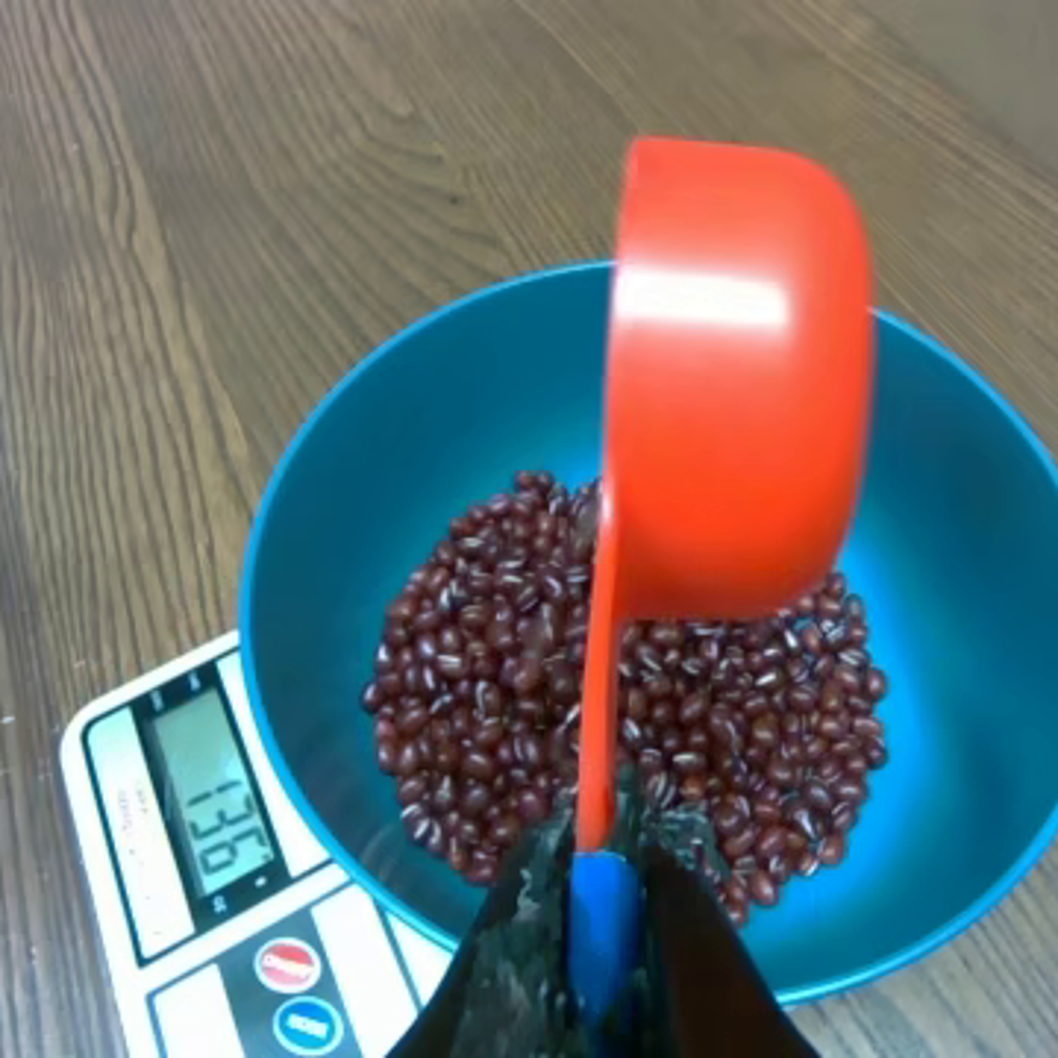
Input: After spinning the image half a turn, is the display at (221, 827) on the left-hand side?
(1) no (2) yes
Output: (1) no
Input: In pixel coordinates, is x of the display at (221, 827) minus x of the scoop at (739, 351) positive or negative?
(1) negative (2) positive
Output: (1) negative
Input: Which direction, left or right, would you tug the scoop at (739, 351) to get it nearer the middle of the image?
(1) left (2) right
Output: (1) left
